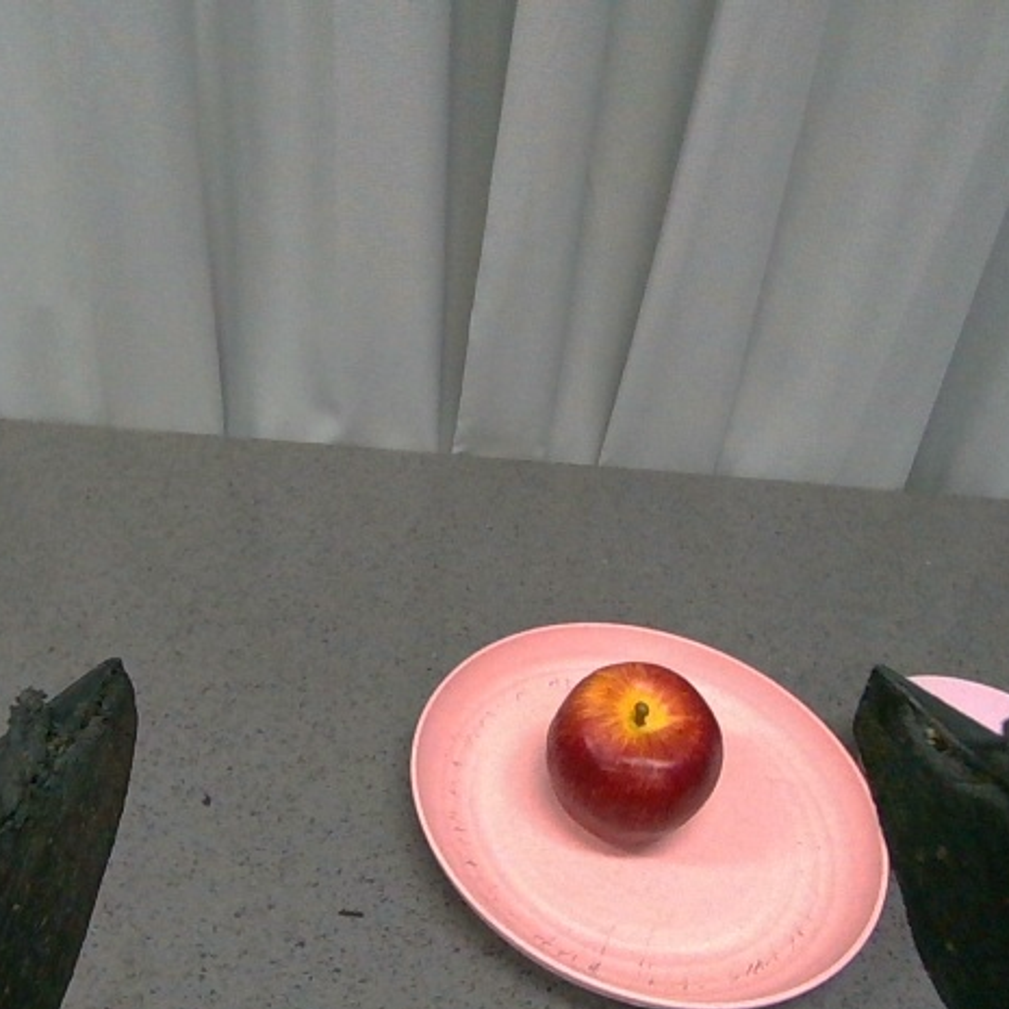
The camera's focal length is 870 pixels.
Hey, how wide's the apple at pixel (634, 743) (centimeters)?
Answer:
8.2 centimeters
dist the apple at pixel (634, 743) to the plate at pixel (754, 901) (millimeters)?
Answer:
94 millimeters
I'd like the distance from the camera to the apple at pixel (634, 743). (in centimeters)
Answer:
38.4 centimeters
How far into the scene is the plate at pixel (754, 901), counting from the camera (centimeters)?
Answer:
39.1 centimeters
